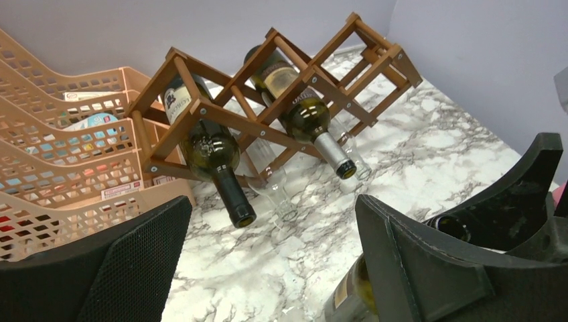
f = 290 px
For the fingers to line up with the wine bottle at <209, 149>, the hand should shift 8.9 centimetres left.
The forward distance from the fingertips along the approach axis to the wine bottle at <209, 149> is 17.2 centimetres.
